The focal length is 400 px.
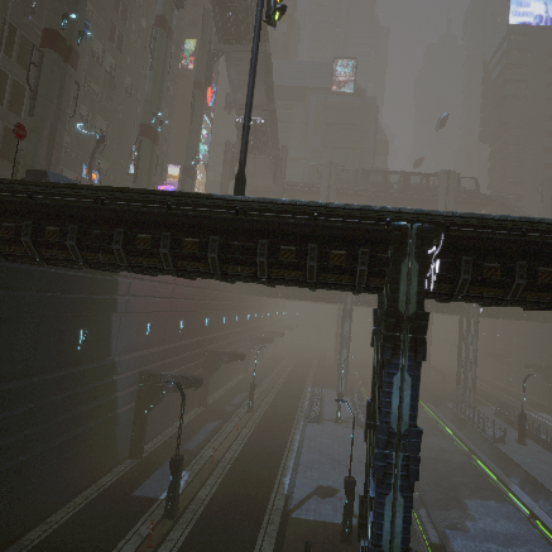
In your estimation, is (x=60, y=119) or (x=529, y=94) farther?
(x=529, y=94)

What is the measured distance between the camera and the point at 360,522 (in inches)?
504

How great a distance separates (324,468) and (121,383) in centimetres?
1274

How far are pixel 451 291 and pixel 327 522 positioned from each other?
13.5 meters

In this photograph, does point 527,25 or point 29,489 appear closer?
point 29,489

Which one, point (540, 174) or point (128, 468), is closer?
point (128, 468)

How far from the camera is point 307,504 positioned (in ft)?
65.7

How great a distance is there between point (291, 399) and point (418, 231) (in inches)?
1321

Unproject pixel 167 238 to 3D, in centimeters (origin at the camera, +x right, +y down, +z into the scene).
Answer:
(-290, -106, 1113)

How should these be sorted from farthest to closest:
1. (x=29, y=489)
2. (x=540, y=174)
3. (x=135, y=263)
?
(x=540, y=174) > (x=29, y=489) > (x=135, y=263)

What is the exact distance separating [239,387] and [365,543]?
110 feet

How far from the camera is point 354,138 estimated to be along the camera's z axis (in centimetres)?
7057

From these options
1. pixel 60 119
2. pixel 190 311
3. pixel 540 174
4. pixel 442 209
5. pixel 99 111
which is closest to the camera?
pixel 60 119

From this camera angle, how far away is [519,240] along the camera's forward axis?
32.0ft

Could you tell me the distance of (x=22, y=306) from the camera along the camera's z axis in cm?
1468

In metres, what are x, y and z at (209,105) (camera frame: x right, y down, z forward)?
(-9.92, -25.94, 60.86)

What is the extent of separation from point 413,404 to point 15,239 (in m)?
12.0

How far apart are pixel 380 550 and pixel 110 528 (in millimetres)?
11890

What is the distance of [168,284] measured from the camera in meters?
27.6

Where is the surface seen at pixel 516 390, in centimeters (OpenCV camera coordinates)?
(3542, 1674, 5795)

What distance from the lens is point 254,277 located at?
11.5m

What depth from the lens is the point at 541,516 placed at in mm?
21193

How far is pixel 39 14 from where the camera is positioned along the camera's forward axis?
26684 millimetres
